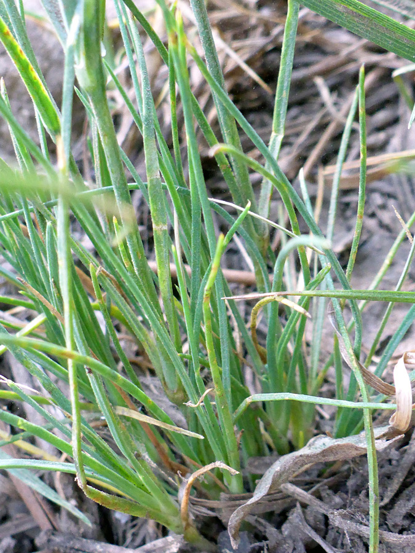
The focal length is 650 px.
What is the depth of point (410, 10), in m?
0.177
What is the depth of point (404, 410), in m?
0.148
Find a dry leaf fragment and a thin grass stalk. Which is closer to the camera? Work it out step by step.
Dry leaf fragment: pixel (300, 462), depth ≈ 17.5 cm
Thin grass stalk: pixel (157, 202), depth ≈ 15.3 cm
Depths: 15.3 < 17.5
Answer: thin grass stalk
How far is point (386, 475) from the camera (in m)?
0.192
